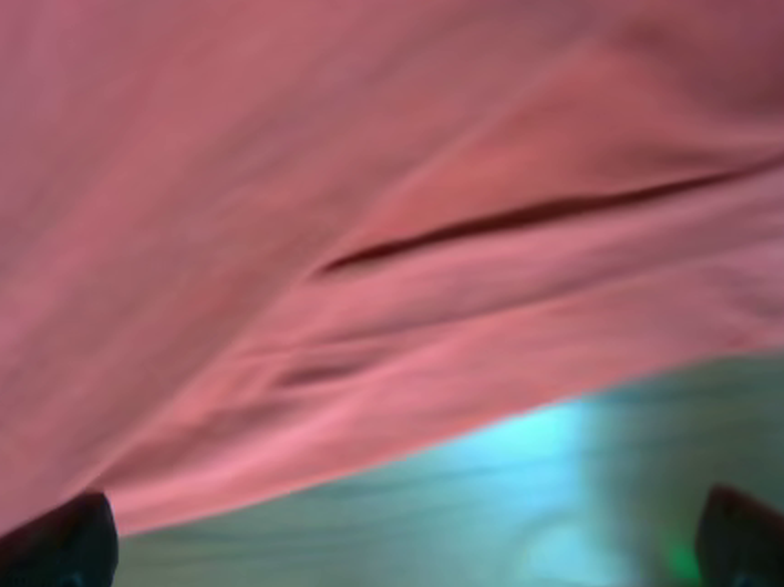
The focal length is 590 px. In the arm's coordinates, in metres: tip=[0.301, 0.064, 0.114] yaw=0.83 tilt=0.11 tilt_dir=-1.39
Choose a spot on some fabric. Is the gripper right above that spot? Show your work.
Fabric: at (250, 234)
Going straight down, the gripper lands at: (429, 239)
Error right in the picture ≈ -0.063 m
Error up in the picture ≈ 0.001 m
Picture right, in the arm's axes = (cos(yaw), sin(yaw)) = (cos(0.83), sin(0.83)) = (0.675, 0.738)
Picture up, in the arm's axes = (-sin(yaw), cos(yaw)) = (-0.738, 0.675)
Move = error right × picture right + error up × picture up = -0.063 × (0.675, 0.738) + 0.001 × (-0.738, 0.675) = (-0.043, -0.046) m
Target = tip + move = (0.301, 0.064) + (-0.043, -0.046) = (0.258, 0.018) m
Distance to move = √((-0.043)² + (-0.046)²) = 0.063 m
Lined up (within 0.02 m)? 0.063 ≥ 0.02, so no
